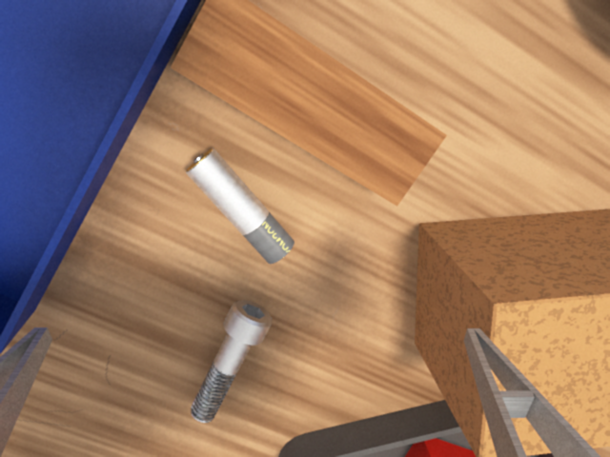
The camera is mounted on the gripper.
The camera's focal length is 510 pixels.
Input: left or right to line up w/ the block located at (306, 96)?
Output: right
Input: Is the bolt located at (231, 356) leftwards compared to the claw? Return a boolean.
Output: true
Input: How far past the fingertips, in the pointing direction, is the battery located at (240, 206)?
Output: 3.1 in
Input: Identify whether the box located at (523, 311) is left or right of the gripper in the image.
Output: right
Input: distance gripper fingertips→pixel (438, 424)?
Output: 6.1 in
